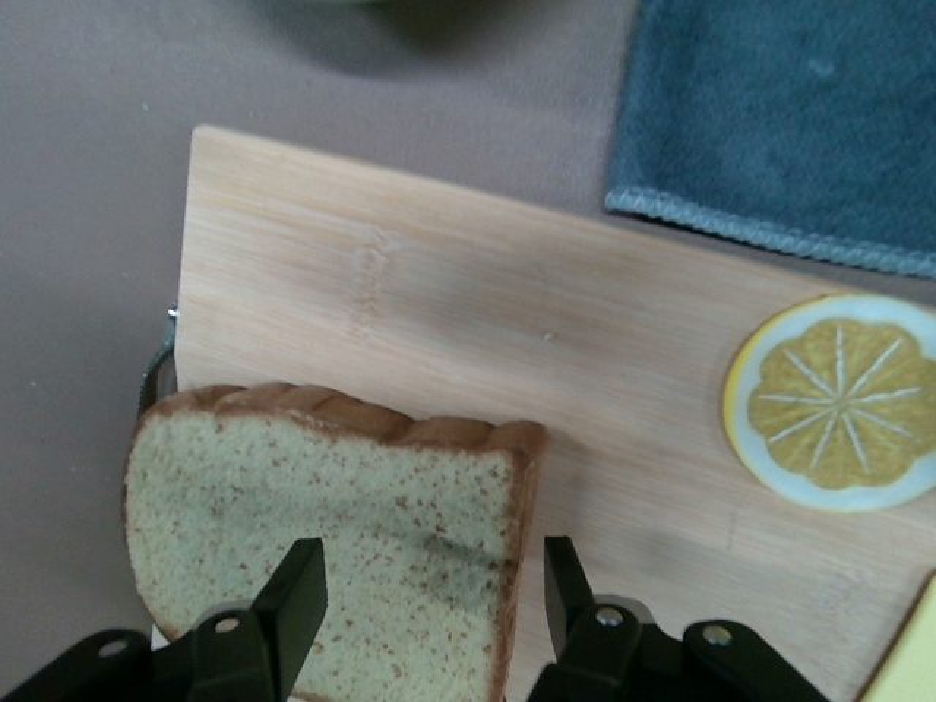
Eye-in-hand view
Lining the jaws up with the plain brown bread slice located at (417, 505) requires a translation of 5 millimeters left and 14 millimeters up.
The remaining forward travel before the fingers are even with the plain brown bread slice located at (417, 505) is 6 millimeters.
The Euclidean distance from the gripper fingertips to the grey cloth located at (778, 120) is 151 millimeters.
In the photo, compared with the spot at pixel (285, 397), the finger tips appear lower.
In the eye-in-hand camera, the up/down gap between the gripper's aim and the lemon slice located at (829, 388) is 52 millimeters up.
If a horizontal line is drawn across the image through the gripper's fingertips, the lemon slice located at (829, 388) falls above it.
